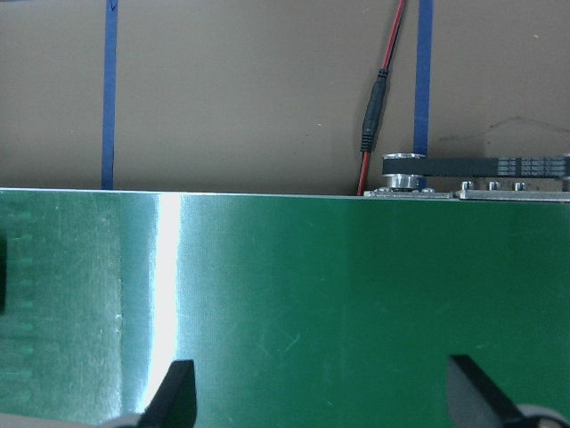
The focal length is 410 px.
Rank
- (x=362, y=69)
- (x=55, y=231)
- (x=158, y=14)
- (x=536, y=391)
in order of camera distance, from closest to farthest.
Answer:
(x=536, y=391) → (x=55, y=231) → (x=362, y=69) → (x=158, y=14)

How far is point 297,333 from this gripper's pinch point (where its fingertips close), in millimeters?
89

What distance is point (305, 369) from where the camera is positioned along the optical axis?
24.7 cm

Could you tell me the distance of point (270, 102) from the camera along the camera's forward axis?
0.311 metres

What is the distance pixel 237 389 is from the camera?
25.3cm

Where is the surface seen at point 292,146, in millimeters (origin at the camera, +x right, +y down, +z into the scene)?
(2, -48, 309)

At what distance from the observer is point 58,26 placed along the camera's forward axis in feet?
1.095

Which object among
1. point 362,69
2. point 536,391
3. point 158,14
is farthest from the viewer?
point 158,14

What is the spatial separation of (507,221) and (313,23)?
0.194 meters

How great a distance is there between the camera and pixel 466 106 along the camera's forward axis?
29.1 cm

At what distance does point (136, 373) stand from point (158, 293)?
2.10 inches

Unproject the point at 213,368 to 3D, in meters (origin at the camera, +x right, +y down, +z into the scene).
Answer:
(-0.048, 0.098, 0.255)

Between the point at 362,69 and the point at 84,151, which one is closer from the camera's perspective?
the point at 362,69

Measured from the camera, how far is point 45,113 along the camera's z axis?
337 millimetres

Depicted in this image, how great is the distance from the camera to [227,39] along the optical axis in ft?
1.031

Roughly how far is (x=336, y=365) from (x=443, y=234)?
0.099 meters

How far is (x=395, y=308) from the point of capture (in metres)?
0.239

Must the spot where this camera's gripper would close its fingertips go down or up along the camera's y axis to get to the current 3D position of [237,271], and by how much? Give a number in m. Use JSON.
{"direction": "up", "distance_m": 0.023}

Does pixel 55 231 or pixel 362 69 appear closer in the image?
pixel 55 231

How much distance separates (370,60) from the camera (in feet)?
0.983

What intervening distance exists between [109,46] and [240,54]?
108mm

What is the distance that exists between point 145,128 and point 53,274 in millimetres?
127

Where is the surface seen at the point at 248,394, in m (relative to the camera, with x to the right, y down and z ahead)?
(-0.025, 0.112, 0.252)

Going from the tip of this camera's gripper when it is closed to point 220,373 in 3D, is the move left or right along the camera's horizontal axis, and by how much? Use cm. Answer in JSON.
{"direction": "left", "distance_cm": 5.4}

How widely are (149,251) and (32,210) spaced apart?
85 millimetres

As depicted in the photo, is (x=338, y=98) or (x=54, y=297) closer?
(x=54, y=297)

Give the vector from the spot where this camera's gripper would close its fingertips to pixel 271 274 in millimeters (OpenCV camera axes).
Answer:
(-22, -22, 90)
